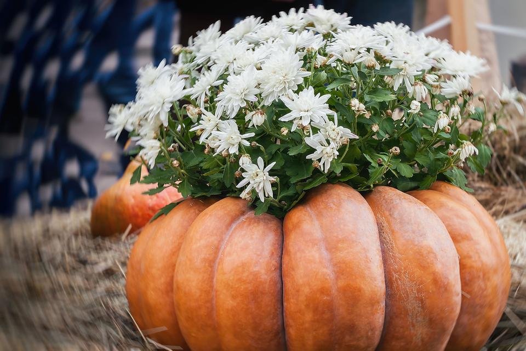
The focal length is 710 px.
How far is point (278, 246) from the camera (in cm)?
72.1
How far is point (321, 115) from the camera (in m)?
0.68
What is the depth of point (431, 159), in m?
0.76
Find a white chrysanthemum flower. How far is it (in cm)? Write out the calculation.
Position in the image: (280, 75)
Edges: (263, 103), (297, 54)
Size in pixels = √((297 − 263)² + (103 − 54)²) = 60 px
Actual size ≈ 5.8 cm
Depth = focal length × actual size / size in pixels = 710 × 5.8 / 60 = 68.6 cm
